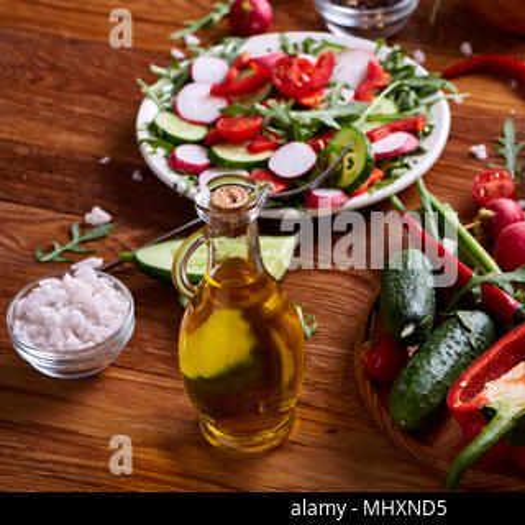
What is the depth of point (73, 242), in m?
1.149
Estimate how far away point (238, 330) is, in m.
0.958
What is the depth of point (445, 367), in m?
1.009
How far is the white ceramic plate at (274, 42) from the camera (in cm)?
119.4
